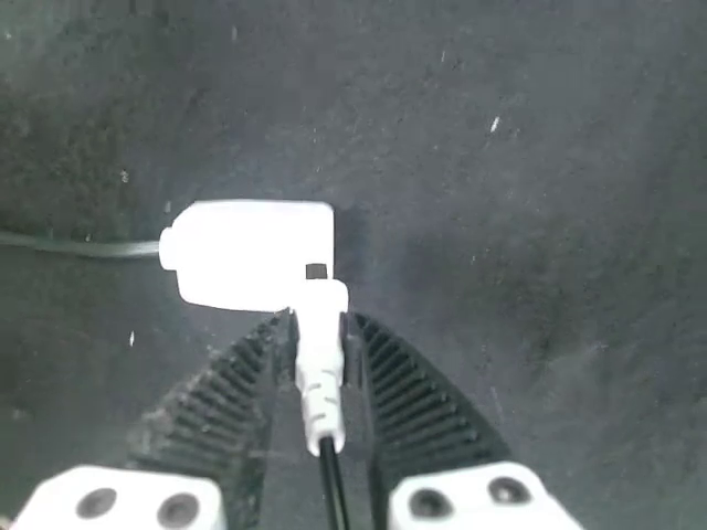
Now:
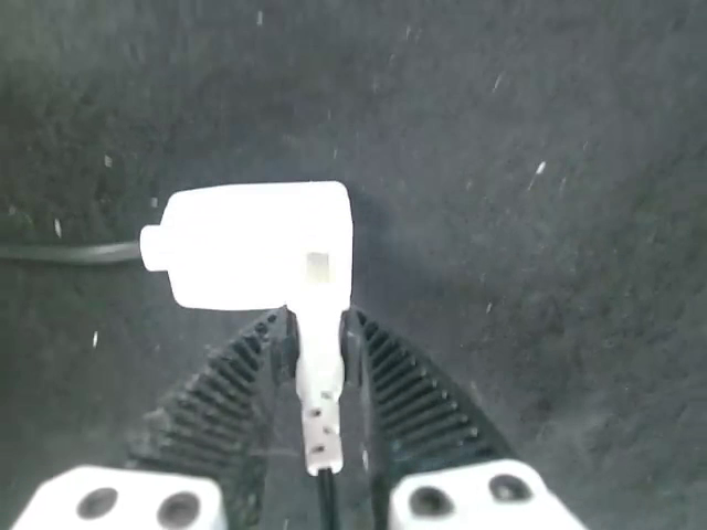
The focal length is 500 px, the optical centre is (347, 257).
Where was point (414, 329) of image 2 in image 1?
[412, 288]
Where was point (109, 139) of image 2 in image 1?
[125, 156]
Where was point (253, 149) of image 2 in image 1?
[246, 145]
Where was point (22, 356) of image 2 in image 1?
[71, 364]
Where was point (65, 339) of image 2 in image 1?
[107, 342]
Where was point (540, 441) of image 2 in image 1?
[544, 382]
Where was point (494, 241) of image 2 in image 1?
[468, 195]
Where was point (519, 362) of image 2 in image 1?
[512, 306]
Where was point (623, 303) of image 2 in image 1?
[595, 235]
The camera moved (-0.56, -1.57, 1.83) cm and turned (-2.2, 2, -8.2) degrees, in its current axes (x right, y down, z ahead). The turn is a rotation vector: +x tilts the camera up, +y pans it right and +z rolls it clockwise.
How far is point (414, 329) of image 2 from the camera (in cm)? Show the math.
In image 1: (412, 288)
Lens distortion: small
With the camera's turn undone = (412, 288) rotated by (2.2, -2, 8.2) degrees = (391, 276)
Disparity in y = 276 - 329 = -53 px
Pixels from centre = 276 - 257 = 19 px
Depth = (focal length * move down - pixels from centre * move ahead) / disparity = (500 * (-1.57) - 19 * 1.83) / (-53) = (-785 - 34.77) / (-53) = -819.77 / (-53) = 15.5 cm
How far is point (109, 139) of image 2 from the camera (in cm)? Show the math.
In image 1: (125, 156)
Lens distortion: small
With the camera's turn undone = (125, 156) rotated by (2.2, -2, 8.2) degrees = (120, 101)
Disparity in y = 101 - 139 = -38 px
Pixels from centre = 101 - 257 = -156 px
Depth = (focal length * move down - pixels from centre * move ahead) / disparity = (500 * (-1.57) - (-156) * 1.83) / (-38) = (-785 - (-285.48)) / (-38) = -499.52 / (-38) = 13.1 cm
